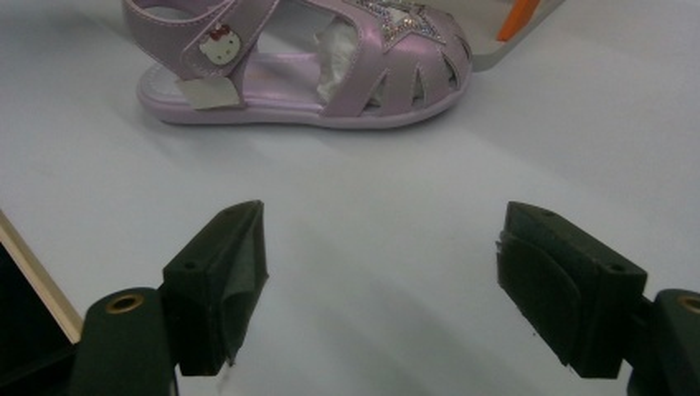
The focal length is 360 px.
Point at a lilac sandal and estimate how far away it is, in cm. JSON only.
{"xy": [205, 86], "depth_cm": 16.3}
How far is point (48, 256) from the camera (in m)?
0.140
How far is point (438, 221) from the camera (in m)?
0.155
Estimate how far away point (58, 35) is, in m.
0.244
